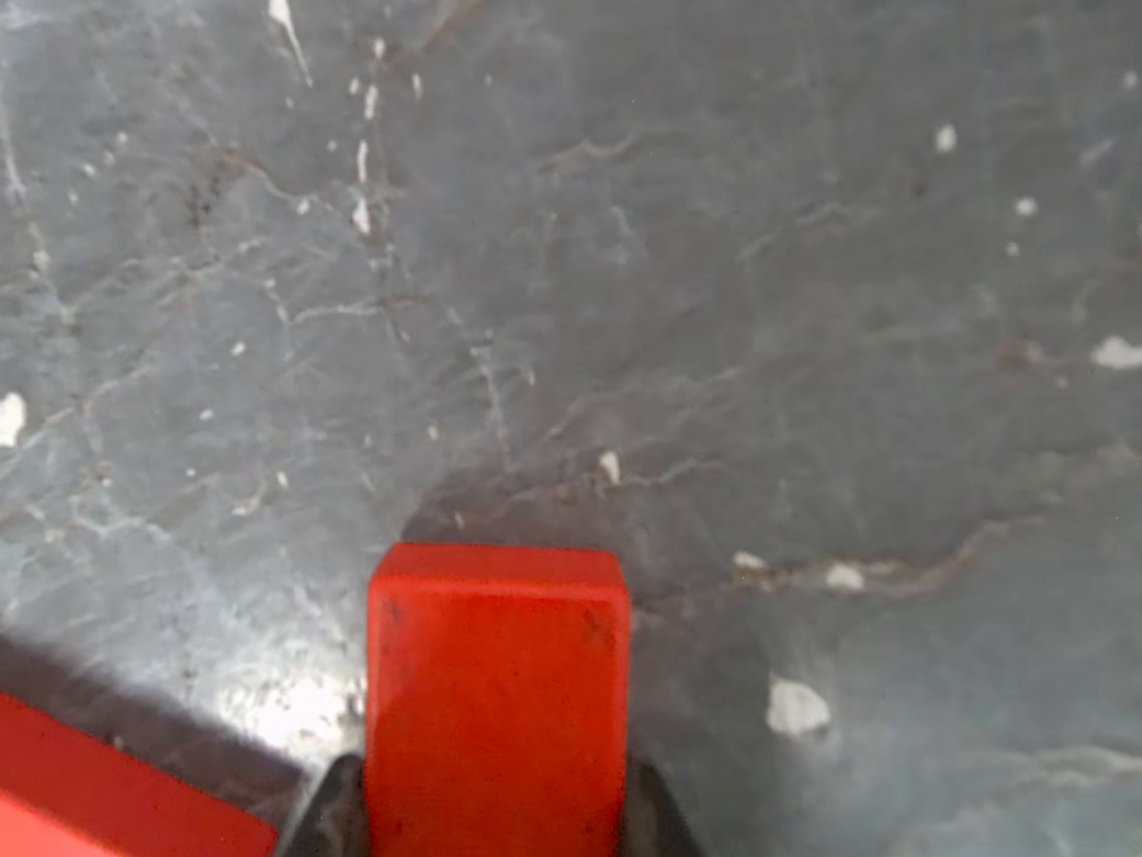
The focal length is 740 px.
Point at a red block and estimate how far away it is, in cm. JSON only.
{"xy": [496, 628], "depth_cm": 8.2}
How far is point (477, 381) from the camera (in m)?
0.096
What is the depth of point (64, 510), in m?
0.103
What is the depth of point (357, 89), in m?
0.096
